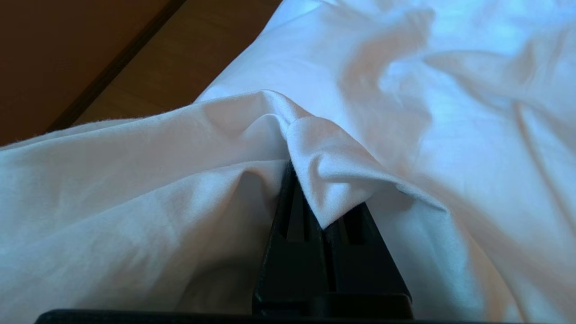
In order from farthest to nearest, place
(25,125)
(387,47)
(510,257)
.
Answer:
1. (25,125)
2. (387,47)
3. (510,257)

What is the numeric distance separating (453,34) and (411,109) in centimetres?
7.3

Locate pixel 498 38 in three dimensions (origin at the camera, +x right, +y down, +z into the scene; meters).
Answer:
(0.147, -0.089, 0.203)

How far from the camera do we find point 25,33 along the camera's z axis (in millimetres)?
683

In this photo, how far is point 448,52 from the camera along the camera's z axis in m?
0.20

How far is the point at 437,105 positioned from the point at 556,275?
104mm

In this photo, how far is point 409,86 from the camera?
188 millimetres

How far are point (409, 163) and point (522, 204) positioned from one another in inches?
2.31

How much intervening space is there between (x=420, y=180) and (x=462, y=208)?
2.4cm

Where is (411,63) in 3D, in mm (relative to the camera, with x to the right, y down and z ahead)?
(83, -69, 195)

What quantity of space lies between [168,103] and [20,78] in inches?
13.64

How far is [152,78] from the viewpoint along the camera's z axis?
937 millimetres

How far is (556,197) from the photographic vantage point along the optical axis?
151 millimetres

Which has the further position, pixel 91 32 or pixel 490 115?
pixel 91 32

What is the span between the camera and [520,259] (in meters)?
0.14

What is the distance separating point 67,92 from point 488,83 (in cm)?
100.4

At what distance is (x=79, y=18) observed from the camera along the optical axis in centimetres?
77.9

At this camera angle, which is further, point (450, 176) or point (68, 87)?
point (68, 87)

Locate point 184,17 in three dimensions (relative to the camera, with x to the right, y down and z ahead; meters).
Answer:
(-0.361, -0.512, 1.007)

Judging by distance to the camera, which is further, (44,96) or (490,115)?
(44,96)

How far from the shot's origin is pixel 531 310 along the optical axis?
0.13 meters

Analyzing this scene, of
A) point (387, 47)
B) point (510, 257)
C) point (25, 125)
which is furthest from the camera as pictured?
point (25, 125)

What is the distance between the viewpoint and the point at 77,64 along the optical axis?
0.82 meters
